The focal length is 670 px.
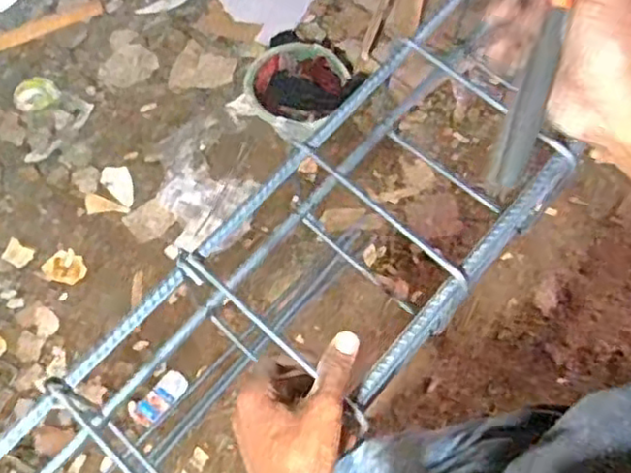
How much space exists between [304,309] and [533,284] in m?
0.535

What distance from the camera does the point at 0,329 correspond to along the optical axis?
1571mm

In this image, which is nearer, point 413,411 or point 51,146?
point 413,411

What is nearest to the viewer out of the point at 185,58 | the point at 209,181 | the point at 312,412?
the point at 312,412

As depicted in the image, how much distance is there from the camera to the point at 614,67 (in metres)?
0.403

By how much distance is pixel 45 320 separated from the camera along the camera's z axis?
1578 millimetres

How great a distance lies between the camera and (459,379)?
1462 millimetres

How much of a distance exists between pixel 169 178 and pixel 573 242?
1017 mm

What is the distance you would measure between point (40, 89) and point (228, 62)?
0.535m

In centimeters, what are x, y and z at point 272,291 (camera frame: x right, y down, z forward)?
(-10.1, 12.9, 157.6)

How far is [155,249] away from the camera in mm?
1650

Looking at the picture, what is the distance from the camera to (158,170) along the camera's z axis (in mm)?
1771

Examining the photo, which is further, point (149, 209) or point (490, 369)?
point (149, 209)

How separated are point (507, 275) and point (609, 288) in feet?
0.751

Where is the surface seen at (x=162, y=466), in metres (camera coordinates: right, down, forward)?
(-0.327, 0.492, 1.417)

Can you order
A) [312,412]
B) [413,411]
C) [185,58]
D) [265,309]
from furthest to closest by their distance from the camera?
1. [185,58]
2. [265,309]
3. [413,411]
4. [312,412]

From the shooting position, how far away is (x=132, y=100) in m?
1.888

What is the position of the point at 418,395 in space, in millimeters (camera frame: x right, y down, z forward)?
(218, 340, 1432)

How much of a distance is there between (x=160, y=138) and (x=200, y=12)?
17.97 inches

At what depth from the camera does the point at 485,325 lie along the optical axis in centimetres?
151.1

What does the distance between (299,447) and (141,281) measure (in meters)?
1.224

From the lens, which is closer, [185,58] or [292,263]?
[292,263]

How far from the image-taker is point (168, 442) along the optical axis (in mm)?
1432
